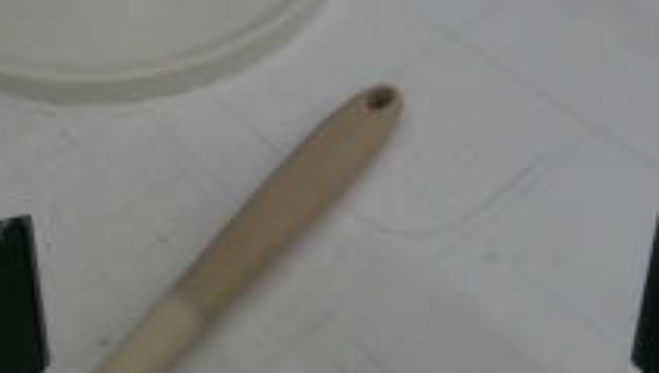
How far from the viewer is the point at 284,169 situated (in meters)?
0.23

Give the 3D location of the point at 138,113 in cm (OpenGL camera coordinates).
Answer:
(-7.5, 2.9, -26.0)

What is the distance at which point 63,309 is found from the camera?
8.07 inches

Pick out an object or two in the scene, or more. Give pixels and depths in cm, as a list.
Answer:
- spoon handle (231, 265): 21.1 cm

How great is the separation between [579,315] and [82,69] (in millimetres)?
198

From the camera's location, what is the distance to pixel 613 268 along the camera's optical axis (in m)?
0.22

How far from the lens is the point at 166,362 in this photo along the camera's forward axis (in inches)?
7.69

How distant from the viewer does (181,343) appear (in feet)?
0.65

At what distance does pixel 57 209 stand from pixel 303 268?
0.09 m

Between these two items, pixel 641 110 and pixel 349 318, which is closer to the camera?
pixel 349 318

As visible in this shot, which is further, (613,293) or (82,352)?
(613,293)

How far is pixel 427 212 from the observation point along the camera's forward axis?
235mm

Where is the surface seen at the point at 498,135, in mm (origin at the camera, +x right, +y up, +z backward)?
(62, 19, -258)

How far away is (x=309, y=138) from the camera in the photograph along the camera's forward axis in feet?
0.79

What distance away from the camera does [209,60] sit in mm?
265

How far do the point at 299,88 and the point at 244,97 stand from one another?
23mm

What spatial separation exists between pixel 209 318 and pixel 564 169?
0.446 ft

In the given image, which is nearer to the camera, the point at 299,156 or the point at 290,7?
the point at 299,156
